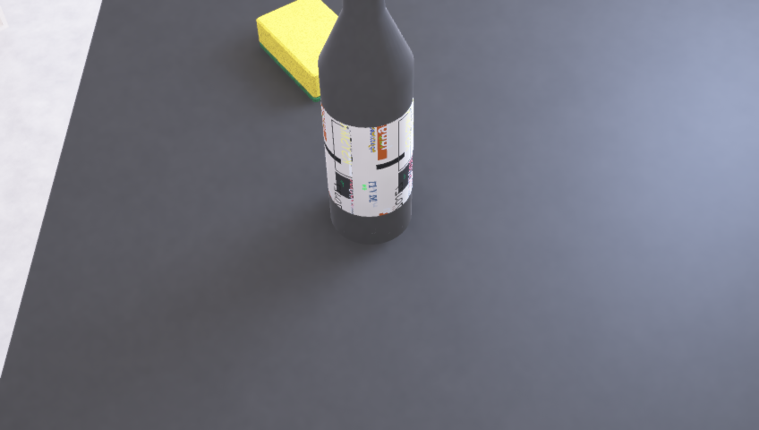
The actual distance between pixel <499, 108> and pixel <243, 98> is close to 0.267 meters.
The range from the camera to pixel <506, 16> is 1.076 meters.
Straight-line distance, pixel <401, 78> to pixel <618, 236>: 0.275 meters.
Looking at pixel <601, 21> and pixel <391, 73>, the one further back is pixel <601, 21>.
